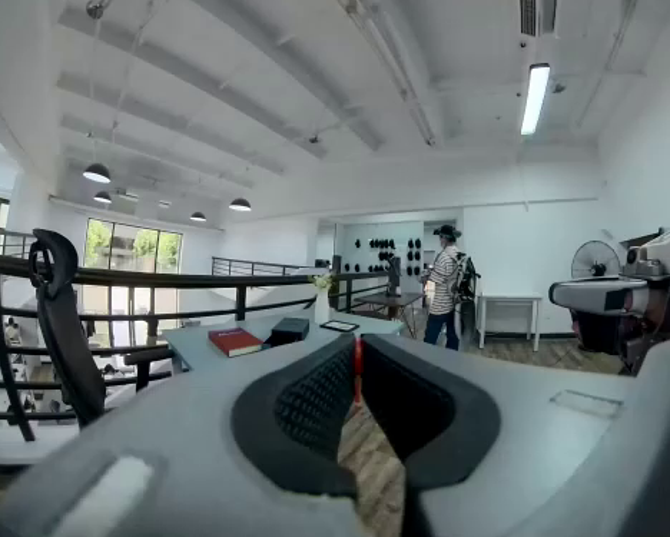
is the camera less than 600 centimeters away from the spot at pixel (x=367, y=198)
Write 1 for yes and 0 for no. 1
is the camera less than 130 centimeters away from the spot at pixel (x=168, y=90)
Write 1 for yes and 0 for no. 0
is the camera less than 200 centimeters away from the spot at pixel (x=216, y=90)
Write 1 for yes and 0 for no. 0
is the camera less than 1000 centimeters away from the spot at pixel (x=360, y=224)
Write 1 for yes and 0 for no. 1
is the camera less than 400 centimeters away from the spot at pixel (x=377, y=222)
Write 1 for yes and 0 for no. 0
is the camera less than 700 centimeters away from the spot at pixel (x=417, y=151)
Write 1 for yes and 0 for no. 1
